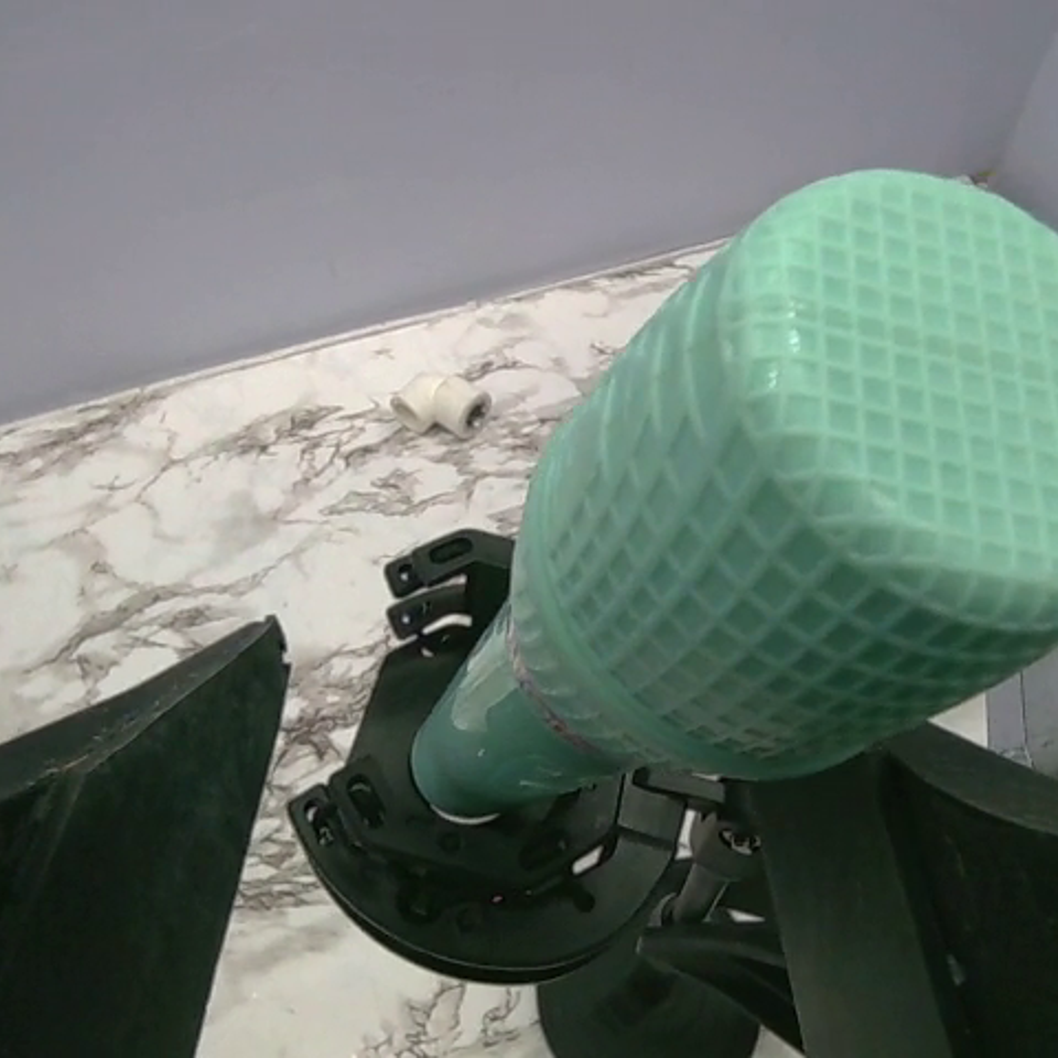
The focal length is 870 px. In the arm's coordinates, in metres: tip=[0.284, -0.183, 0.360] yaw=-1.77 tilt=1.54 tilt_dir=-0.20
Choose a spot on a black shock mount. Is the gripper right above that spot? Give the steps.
Black shock mount: pixel (472, 858)
Spot straight below the gripper: (521, 1013)
Offset right in the image ~ -0.008 m
Offset up in the image ~ -0.018 m, after correcting for the viewing angle (in raw pixels, the point is above the landing spot)
Image right, in the arm's axes = (cos(yaw), sin(yaw)) = (cos(-1.77), sin(-1.77)) = (-0.198, -0.980)
Image up, in the arm's axes = (-sin(yaw), cos(yaw)) = (0.980, -0.198)
Move = offset right * image right + offset up * image up = -0.008 * (-0.198, -0.980) + (-0.018) * (0.980, -0.198) = (-0.016, 0.011) m
Target = tip + move = (0.284, -0.183) + (-0.016, 0.011) = (0.268, -0.172) m
Distance to move = sqrt((-0.016)**2 + 0.011**2) = 0.019 m
Lined up (within 0.02 m)? 0.019 < 0.02, so yes
